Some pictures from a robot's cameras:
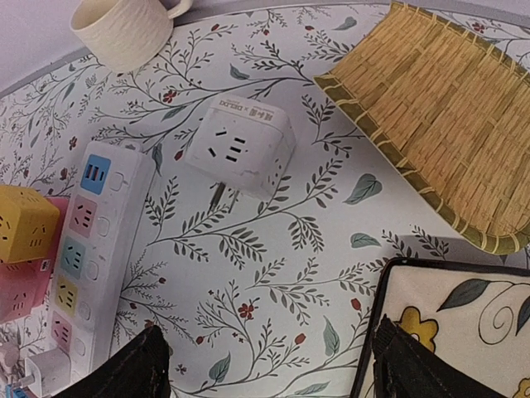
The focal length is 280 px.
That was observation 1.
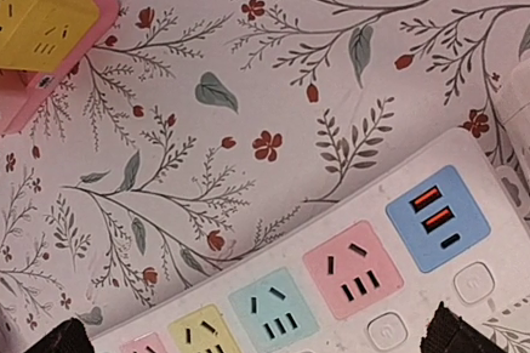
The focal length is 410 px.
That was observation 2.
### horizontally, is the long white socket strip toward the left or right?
Right.

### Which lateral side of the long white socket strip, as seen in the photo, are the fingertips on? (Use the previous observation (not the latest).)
Right.

